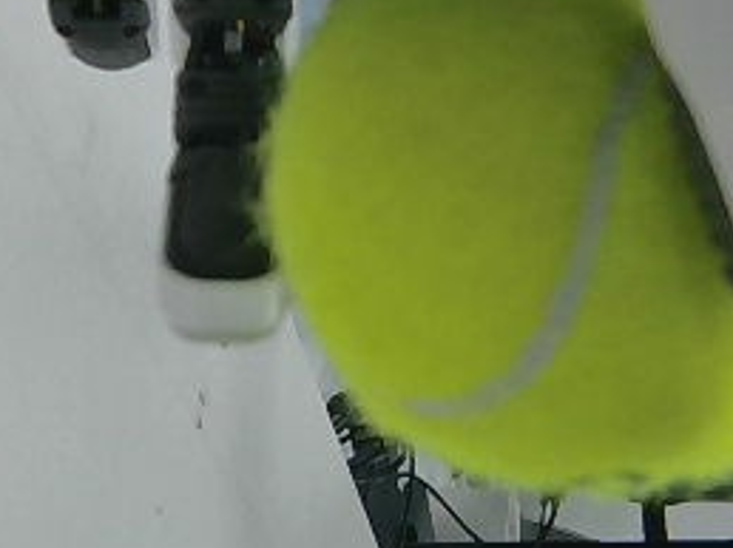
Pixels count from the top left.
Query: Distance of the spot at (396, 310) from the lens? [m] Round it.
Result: 0.13 m.
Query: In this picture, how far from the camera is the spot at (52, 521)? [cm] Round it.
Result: 49 cm.
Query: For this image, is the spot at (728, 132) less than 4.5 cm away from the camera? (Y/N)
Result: N
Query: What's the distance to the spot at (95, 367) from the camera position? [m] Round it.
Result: The camera is 0.52 m from the spot at (95, 367).
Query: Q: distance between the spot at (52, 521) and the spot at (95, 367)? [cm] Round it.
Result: It comes to 7 cm.
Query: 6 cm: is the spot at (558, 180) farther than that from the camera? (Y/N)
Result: Y
